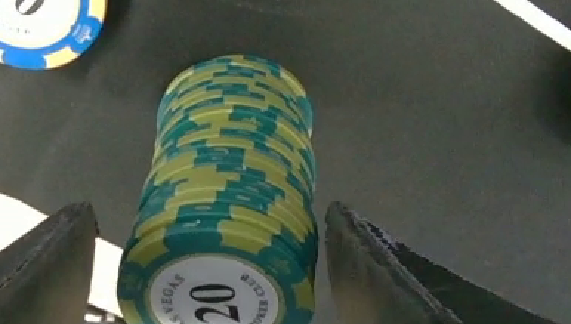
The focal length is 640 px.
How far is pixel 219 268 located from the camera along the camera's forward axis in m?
0.12

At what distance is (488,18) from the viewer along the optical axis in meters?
0.16

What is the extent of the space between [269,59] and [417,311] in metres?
0.10

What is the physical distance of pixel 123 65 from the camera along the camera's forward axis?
6.69 inches

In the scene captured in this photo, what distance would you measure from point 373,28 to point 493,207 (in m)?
0.07

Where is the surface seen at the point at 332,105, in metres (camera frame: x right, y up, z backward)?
(0.012, 0.016, -0.178)

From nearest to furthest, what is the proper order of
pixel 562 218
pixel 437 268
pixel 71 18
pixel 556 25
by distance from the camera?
pixel 437 268
pixel 71 18
pixel 556 25
pixel 562 218

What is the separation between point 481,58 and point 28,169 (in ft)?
0.44

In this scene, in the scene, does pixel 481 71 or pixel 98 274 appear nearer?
pixel 481 71

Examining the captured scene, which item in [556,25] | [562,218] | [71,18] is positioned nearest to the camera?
[71,18]

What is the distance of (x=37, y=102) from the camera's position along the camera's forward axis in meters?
0.18

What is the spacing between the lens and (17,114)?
17.9 cm

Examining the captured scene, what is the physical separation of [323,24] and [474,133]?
0.05 meters

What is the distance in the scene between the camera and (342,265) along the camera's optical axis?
137 mm

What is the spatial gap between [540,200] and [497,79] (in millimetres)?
45

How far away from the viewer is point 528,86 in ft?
0.58

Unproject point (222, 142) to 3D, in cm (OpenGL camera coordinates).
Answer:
(-1.4, 0.4, -13.8)

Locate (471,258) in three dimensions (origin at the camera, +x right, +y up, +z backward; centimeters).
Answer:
(5.8, -3.0, -21.2)

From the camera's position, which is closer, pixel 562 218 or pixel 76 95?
pixel 76 95

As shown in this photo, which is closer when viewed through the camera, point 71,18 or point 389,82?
point 71,18

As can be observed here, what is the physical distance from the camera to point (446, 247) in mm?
210

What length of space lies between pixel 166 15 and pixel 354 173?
0.07 m

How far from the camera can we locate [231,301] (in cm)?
12.7
